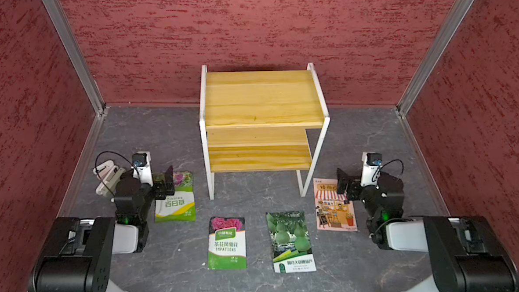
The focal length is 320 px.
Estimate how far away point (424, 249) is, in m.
0.572
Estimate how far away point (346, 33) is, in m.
1.023
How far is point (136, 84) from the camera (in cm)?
119.8
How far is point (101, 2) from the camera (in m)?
0.953
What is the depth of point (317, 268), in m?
0.851
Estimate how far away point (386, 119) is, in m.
1.203
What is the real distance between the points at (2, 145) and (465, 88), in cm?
126.7
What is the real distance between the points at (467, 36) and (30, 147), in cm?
128.5
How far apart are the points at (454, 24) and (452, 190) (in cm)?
51.1
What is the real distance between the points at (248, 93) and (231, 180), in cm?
34.3
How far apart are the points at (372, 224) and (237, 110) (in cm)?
41.2
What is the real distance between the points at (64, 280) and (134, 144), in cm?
70.2
